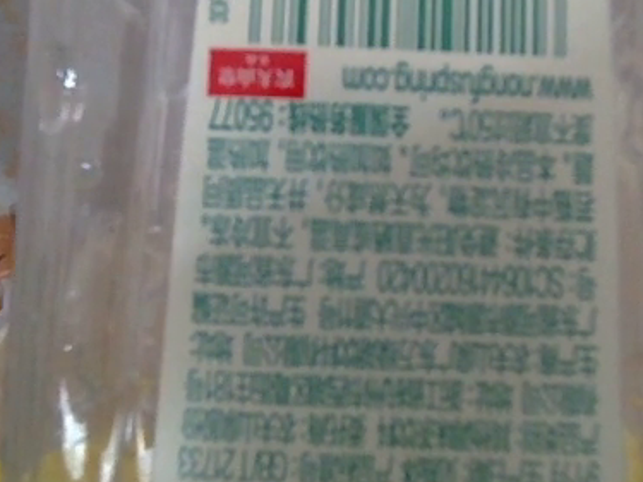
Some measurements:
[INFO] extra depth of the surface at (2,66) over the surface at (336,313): 36 cm
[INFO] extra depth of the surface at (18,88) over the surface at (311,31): 37 cm
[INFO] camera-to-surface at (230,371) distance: 6 cm
